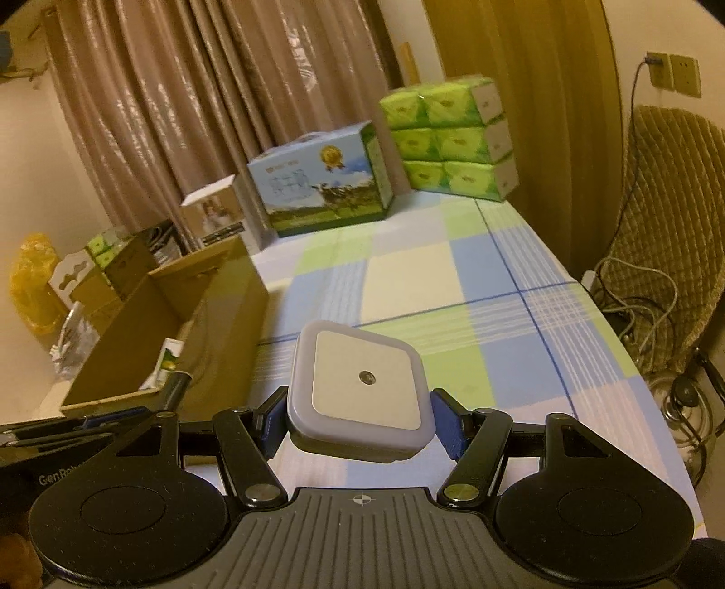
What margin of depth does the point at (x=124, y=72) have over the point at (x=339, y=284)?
52.2 centimetres more distance.
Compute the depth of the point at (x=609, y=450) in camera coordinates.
About 6.1 centimetres.
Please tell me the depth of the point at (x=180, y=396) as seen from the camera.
I'd estimate 19.8 centimetres.
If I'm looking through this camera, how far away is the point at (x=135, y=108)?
Roughly 122.8 centimetres from the viewpoint.
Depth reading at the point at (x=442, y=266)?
Estimated at 51.9 centimetres.
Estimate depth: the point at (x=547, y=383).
Looks like 30.7 centimetres.
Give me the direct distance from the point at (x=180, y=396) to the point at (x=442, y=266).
approx 42.6 centimetres
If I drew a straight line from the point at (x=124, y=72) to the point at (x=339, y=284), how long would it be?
Close to 177.9 centimetres.
